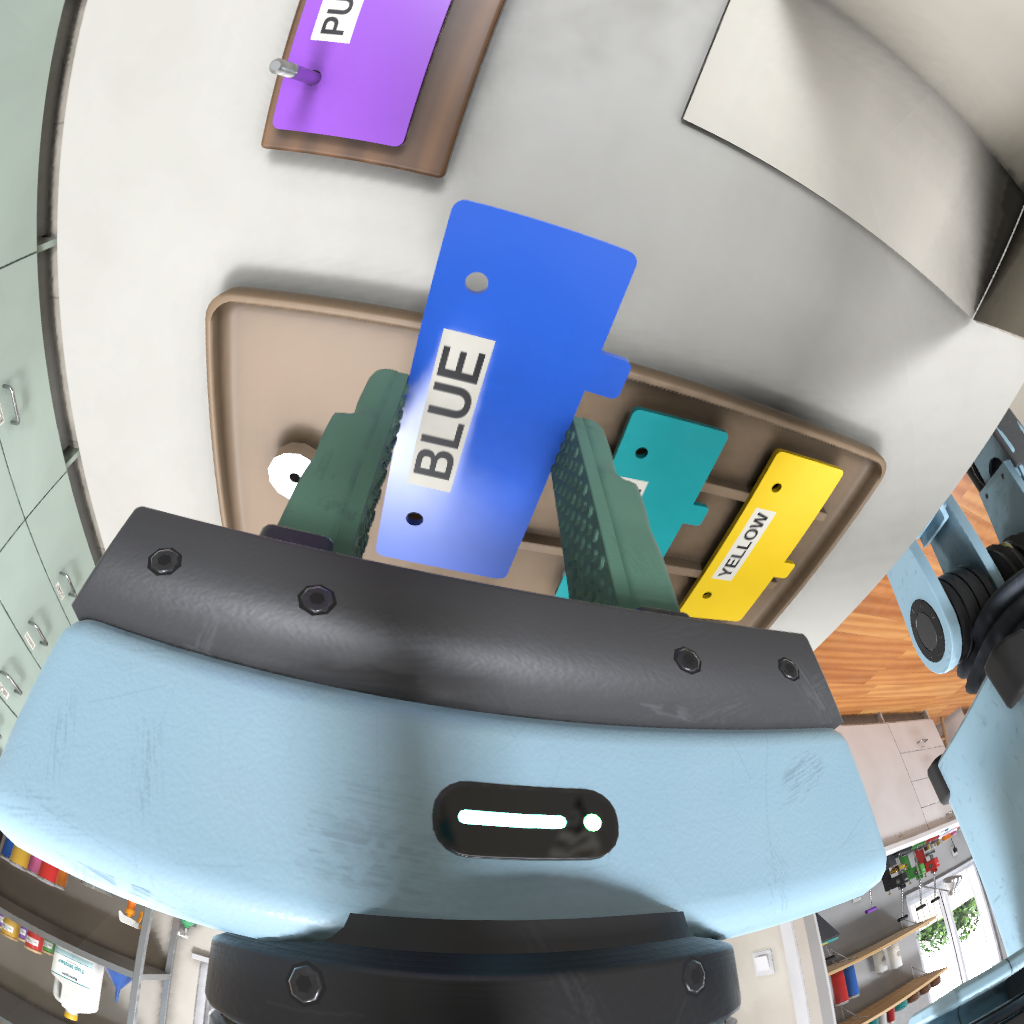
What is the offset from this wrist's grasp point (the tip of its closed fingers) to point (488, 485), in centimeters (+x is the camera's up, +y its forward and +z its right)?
(-1.8, 1.0, 0.1)

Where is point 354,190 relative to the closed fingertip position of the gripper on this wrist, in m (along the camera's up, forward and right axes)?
(0.094, 0.010, -0.050)

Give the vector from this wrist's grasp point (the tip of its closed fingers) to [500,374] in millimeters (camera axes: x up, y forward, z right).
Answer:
(11, -13, 5)

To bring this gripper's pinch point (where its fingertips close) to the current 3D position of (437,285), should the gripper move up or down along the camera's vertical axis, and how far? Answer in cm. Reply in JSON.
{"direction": "up", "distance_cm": 3.1}

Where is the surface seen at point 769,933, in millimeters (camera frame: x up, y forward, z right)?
(-1623, 1333, 991)

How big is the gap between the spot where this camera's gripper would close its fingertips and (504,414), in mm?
8

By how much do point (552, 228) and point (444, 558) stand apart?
0.114 meters

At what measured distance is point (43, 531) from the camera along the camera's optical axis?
102.1cm

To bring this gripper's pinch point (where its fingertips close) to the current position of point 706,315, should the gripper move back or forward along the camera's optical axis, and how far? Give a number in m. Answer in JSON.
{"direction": "forward", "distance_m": 0.046}

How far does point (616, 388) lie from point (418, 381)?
55 mm

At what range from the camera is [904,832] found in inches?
69.43

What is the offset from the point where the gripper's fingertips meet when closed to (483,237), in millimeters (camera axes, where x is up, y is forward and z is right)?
(40, -37, 2)

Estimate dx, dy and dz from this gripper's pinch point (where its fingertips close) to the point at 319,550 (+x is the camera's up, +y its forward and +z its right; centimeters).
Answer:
(-3.2, -8.6, -1.7)

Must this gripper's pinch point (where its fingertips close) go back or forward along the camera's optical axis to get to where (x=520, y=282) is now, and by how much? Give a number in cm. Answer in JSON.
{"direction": "back", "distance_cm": 3.0}

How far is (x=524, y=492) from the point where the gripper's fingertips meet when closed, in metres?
0.027

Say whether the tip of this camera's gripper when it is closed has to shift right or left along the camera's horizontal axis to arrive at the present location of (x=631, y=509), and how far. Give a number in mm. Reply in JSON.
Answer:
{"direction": "right", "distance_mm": 36}

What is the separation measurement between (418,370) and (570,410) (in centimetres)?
4.4

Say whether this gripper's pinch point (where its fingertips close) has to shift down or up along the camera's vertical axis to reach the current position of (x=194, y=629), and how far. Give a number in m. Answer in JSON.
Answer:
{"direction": "down", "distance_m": 0.040}

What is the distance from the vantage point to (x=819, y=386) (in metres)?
0.216

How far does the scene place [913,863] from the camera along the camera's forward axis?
2176 mm
